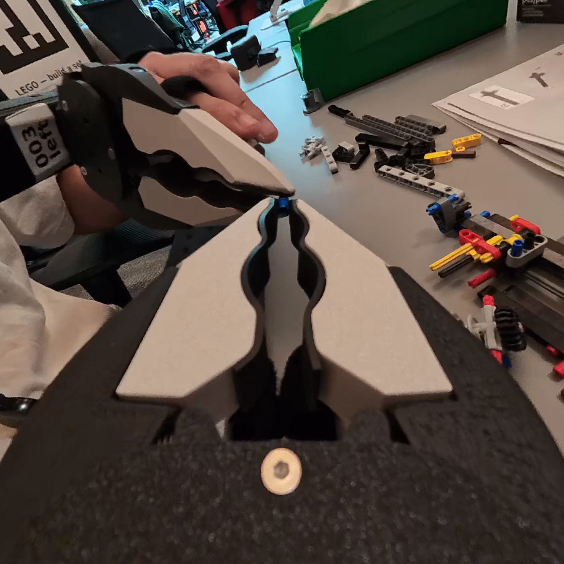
- camera-to-green bin at (408,30) minus camera-to-grey table at (364,227)? Reply in plain English.
- Something like 12.9 centimetres.
- How far off is the spot at (12,341) from whoever took this picture? Reply in plain English.
- Close to 26.2 centimetres.
- Depth reading at the spot at (57,519)? Reply in plain English.
- 5.0 centimetres, roughly.
- How far away does the spot at (184,279) sit from the point where this was shot? Reply in plain English.
- I'd estimate 9.2 centimetres.
- How much distance lies between the green bin at (408,30) and the grey table at (364,227), point to point? Reply in plain English.
- ~33.2 centimetres
- Compute the depth of the spot at (278,238) in camera coordinates. Reply in plain English.
- The depth is 31.2 centimetres.
- Calculate the distance from the spot at (278,238) to the spot at (184,279). Reply in plain English.
- I get 22.5 centimetres.
